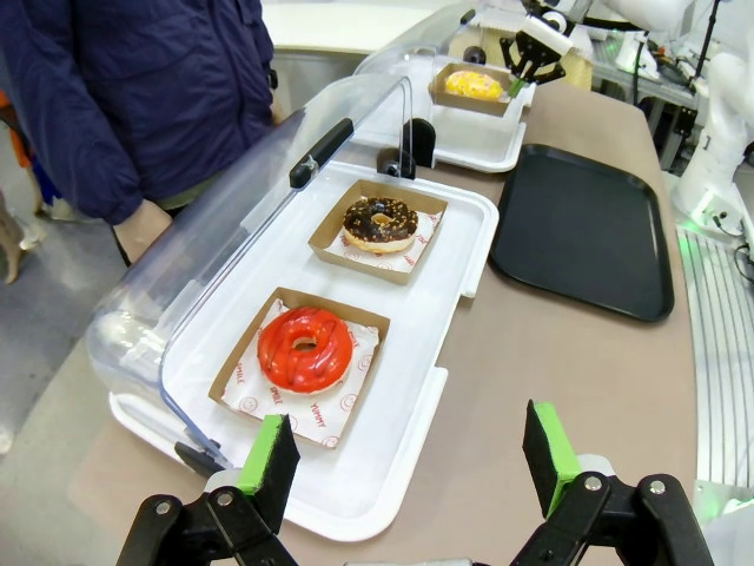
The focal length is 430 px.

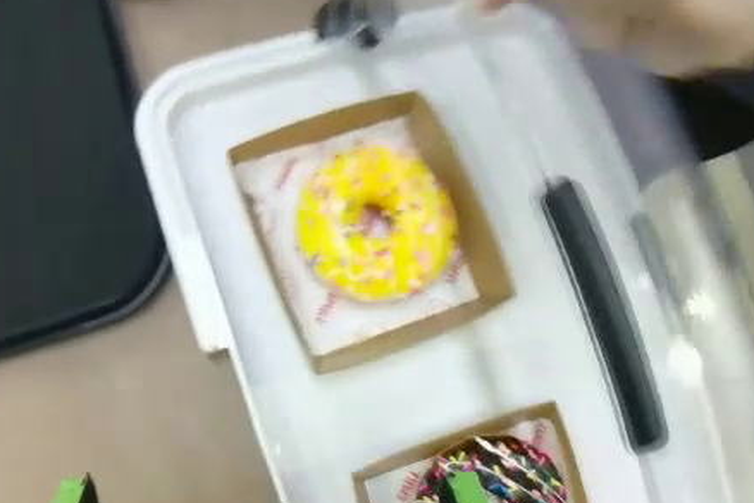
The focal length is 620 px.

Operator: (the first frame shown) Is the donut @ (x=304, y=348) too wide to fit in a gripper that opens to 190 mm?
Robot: no
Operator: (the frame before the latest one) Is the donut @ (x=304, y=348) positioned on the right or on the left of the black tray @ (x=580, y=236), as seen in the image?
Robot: left
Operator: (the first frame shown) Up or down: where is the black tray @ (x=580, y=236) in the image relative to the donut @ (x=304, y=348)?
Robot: up
